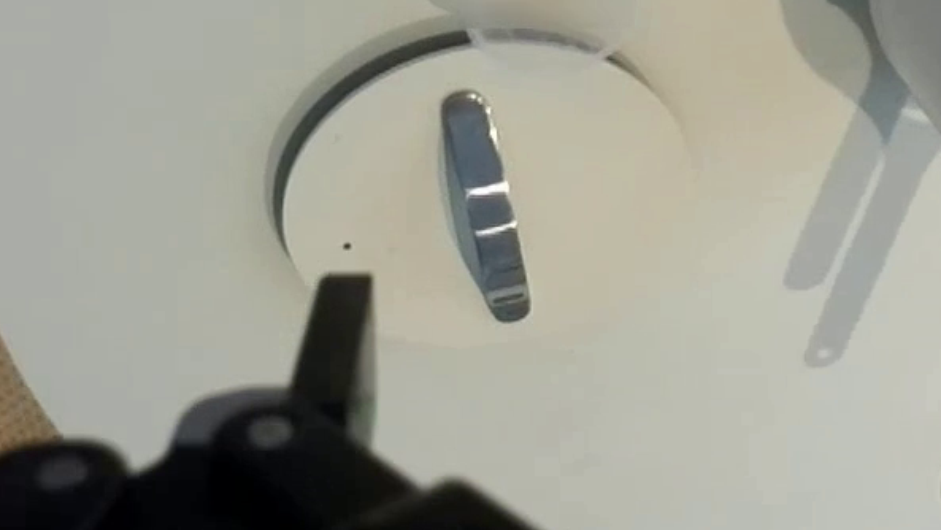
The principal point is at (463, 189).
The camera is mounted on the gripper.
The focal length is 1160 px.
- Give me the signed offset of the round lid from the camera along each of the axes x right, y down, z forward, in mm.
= (10, -2, 538)
